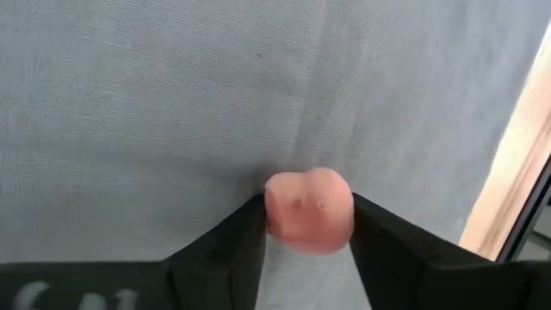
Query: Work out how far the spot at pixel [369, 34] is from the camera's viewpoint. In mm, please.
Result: 104 millimeters
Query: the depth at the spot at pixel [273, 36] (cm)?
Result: 9.2 centimeters
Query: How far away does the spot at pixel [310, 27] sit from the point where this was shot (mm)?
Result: 95 millimeters
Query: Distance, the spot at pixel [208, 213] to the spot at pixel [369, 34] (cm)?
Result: 8.9 centimeters
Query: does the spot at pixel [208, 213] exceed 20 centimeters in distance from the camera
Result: No
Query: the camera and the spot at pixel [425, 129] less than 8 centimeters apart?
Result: No
